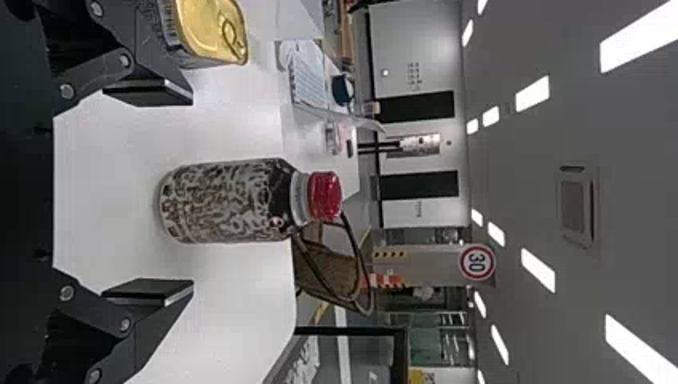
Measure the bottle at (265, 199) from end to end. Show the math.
Real size ~ 13.6 cm
Edges: (158, 204), (340, 196)
Size in the image = sqrt((340 - 158)**2 + (204 - 196)**2) = 182 px
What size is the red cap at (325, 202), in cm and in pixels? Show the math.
Real size ~ 3.5 cm
Edges: (325, 173), (325, 220)
Size in the image = 220 - 173 = 47 px
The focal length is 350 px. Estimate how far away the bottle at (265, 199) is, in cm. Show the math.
Distance from the camera = focal length * real size / size in the image = 350 * 13.6 / 182 = 26.2 cm
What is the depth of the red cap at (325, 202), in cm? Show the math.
Distance from the camera = focal length * real size / size in the image = 350 * 3.5 / 47 = 26.1 cm
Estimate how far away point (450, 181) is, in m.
7.979
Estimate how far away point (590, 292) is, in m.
3.216
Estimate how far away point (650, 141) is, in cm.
240.3
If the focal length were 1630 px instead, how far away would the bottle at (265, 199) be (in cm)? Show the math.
Distance from the camera = focal length * real size / size in the image = 1630 * 13.6 / 182 = 121.8 cm
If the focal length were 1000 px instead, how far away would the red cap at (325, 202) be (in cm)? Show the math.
Distance from the camera = focal length * real size / size in the image = 1000 * 3.5 / 47 = 74.5 cm
